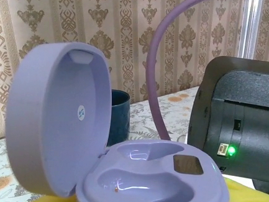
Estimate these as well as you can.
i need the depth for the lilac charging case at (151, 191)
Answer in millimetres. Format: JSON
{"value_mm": 63}
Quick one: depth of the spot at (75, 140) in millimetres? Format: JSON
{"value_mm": 81}
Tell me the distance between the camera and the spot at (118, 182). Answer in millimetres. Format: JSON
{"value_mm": 65}
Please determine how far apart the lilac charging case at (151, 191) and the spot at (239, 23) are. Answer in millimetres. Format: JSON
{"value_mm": 903}
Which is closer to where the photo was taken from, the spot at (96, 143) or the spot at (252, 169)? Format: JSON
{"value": "spot at (96, 143)"}
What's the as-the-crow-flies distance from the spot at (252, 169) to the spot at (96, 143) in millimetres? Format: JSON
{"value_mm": 89}
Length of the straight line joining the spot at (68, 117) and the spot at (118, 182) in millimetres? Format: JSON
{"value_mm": 26}
